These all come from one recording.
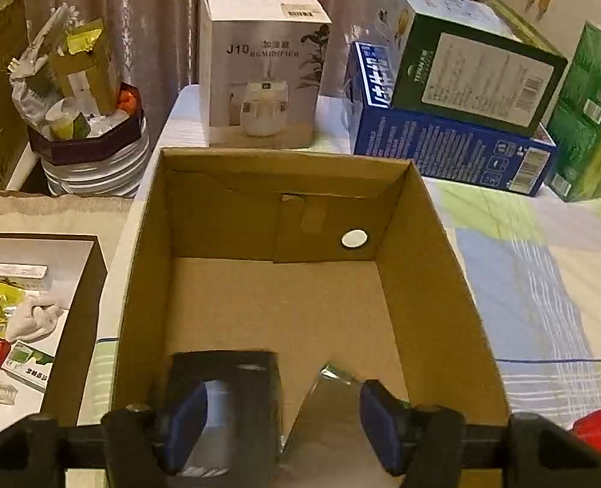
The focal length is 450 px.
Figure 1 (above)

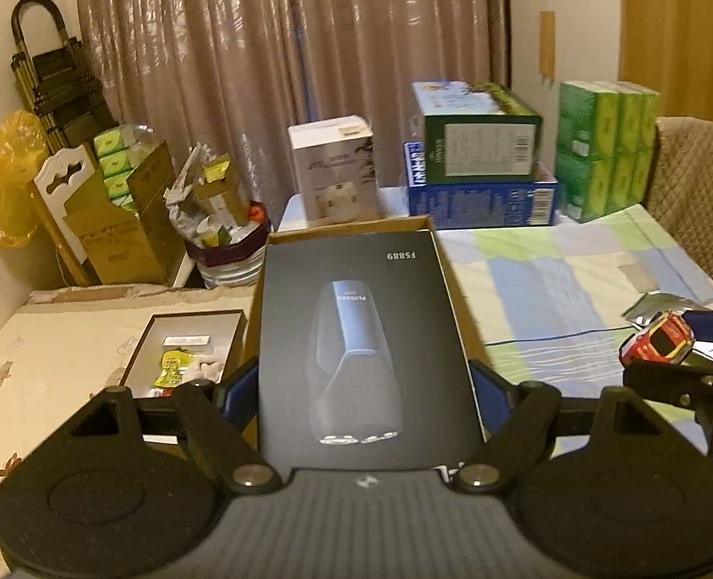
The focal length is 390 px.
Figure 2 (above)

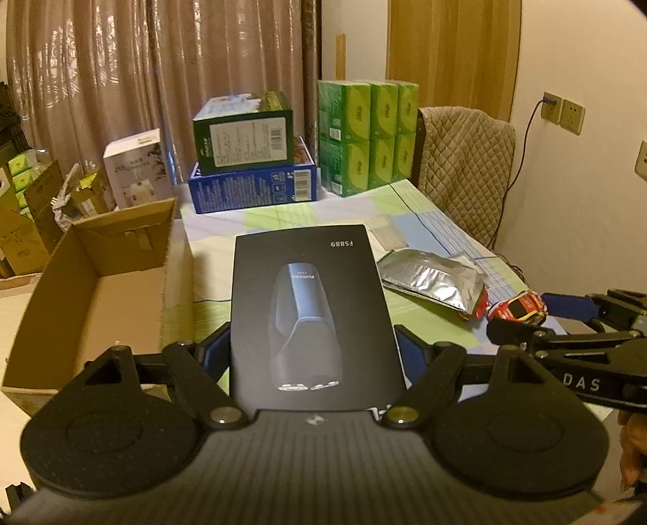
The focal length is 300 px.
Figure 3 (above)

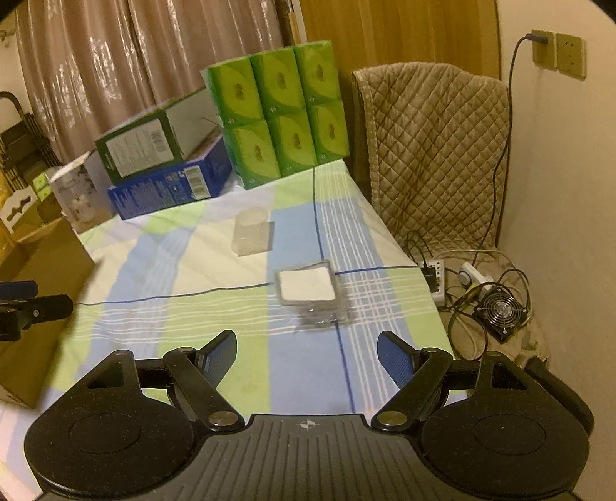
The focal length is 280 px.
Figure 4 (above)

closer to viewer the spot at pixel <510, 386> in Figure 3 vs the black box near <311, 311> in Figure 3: the spot at pixel <510, 386> in Figure 3
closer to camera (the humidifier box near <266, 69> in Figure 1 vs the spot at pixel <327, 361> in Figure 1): the spot at pixel <327, 361> in Figure 1
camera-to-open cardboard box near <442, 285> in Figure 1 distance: 0.31 m
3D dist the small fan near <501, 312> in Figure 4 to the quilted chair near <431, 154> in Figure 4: 0.42 m
